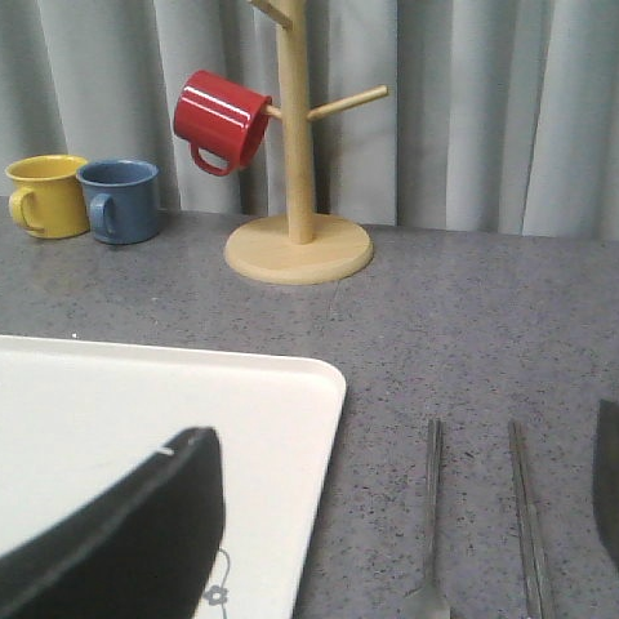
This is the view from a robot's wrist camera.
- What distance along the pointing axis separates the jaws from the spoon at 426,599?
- The gripper's remaining advance to be level with the spoon at 426,599 is 5.9 inches.
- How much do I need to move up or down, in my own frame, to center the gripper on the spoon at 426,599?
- The TCP, moving up or down in the tool frame to center on the spoon at 426,599, needs to go 7.3 inches down.
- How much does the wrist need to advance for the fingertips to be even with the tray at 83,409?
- Projected onto the approach axis, the distance from the fingertips to the tray at 83,409 comes to 10.9 inches.
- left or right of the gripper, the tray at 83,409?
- From the hand's current position, the tray at 83,409 is to the left.
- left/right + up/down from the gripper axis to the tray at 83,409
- The alignment correction needed for the tray at 83,409 in the end effector's frame is 8.6 inches left and 6.0 inches down.
